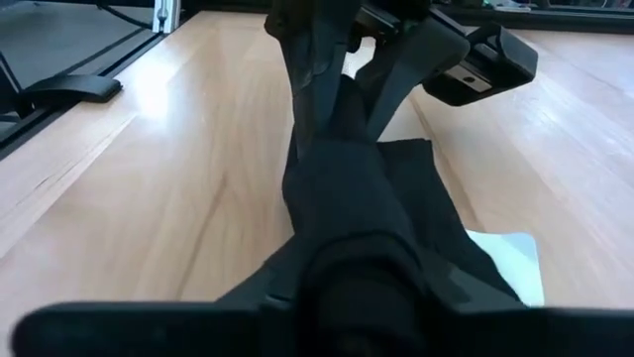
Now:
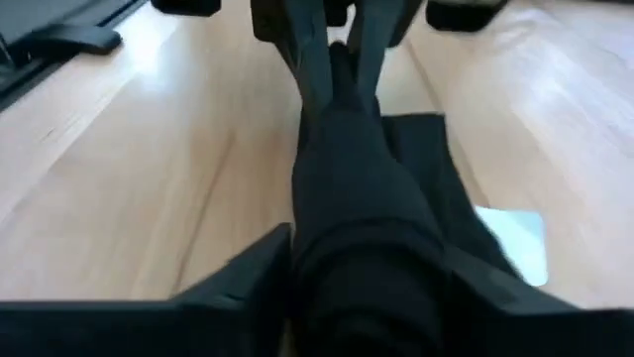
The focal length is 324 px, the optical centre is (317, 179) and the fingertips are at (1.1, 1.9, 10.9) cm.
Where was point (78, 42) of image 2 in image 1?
[79, 91]
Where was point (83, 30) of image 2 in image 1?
[84, 80]
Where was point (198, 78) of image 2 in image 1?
[194, 122]
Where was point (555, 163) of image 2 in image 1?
[555, 193]
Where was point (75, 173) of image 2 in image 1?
[66, 221]
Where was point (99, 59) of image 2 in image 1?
[98, 106]
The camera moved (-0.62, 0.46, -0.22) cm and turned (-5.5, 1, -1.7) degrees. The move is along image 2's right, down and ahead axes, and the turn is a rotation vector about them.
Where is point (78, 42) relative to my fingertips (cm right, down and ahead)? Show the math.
In image 1: (79, 91)
Lens distortion: small
Without the rotation = (79, 91) rotated by (5.5, -1, 1.7) degrees = (65, 48)
Disparity in x = 65 − 78 = -13 px
Pixels from centre = 65 − 317 = -252 px
Depth = (focal length × move right − pixels from centre × move ahead) ÷ disparity = (324 × (-0.62) − (-252) × (-0.22)) ÷ (-13) = (-200.88 − 55.44) ÷ (-13) = -256.32 ÷ (-13) = 19.7 cm
Right of the camera ≈ -14.7 cm
Down from the camera ≈ -8.5 cm
Offset = (right, down, depth) − fingertips = (-14.7, -8.5, 19.7) − (1.1, 1.9, 10.9) = (-15.8, -10.4, 8.8) cm
Would closing now pinch that exact spot? no
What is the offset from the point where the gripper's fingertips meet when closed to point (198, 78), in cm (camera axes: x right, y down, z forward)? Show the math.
In image 1: (194, 122)
Lens distortion: small
Without the rotation = (194, 122) rotated by (5.5, -1, 1.7) degrees = (187, 85)
Disparity in x = 187 − 198 = -11 px
Pixels from centre = 187 − 317 = -130 px
Depth = (focal length × move right − pixels from centre × move ahead) ÷ disparity = (324 × (-0.62) − (-130) × (-0.22)) ÷ (-11) = (-200.88 − 28.6) ÷ (-11) = -229.48 ÷ (-11) = 20.9 cm
Right of the camera = (x − centre x) × depth ÷ focal length = (198 − 317) × 20.9 ÷ 324 = -7.7 cm
Down from the camera = (y − centre y) × depth ÷ focal length = (78 − 179) × 20.9 ÷ 324 = -6.5 cm
Offset = (right, down, depth) − fingertips = (-7.7, -6.5, 20.9) − (1.1, 1.9, 10.9) = (-8.8, -8.4, 10.0) cm
Would closing now pinch that exact spot? no
